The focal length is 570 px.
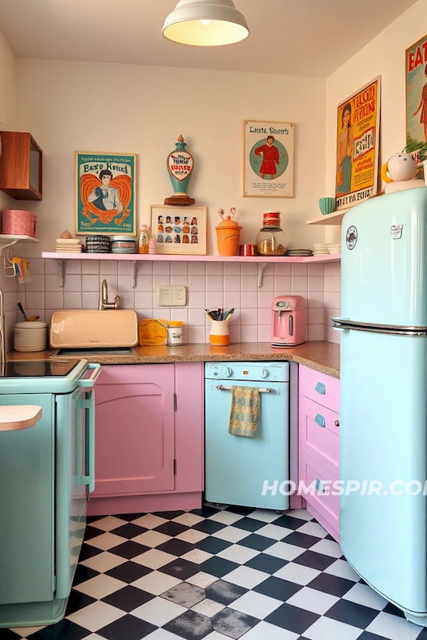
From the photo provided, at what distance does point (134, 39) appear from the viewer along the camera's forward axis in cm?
317

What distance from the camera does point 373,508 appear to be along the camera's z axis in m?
2.20

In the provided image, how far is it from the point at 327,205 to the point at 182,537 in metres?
2.03

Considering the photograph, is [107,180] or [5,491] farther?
[107,180]

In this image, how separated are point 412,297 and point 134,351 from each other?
175 centimetres

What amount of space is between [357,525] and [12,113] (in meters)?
2.91

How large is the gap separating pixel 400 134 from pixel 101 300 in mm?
1934

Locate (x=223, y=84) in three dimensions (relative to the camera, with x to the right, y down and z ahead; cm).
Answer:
(7, -152, 365)

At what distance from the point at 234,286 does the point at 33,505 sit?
203 cm

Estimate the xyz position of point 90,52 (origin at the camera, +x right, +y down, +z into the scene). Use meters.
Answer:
(-0.73, -1.59, 3.36)

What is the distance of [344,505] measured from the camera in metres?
2.44

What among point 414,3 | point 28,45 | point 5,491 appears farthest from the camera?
point 28,45

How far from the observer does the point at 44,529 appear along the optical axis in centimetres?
208

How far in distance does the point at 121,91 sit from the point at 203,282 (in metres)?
1.30

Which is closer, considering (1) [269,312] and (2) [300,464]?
(2) [300,464]

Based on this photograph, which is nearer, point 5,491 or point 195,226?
point 5,491

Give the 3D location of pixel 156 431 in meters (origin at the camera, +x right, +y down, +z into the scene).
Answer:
(-0.31, 0.60, 3.10)

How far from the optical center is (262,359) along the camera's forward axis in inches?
122

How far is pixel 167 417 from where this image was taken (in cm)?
311

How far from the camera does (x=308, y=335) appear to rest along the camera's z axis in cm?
380

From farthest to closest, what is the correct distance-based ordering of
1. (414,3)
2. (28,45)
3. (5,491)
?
(28,45)
(414,3)
(5,491)

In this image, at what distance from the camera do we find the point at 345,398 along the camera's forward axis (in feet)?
7.93

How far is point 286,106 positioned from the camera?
3.74 meters
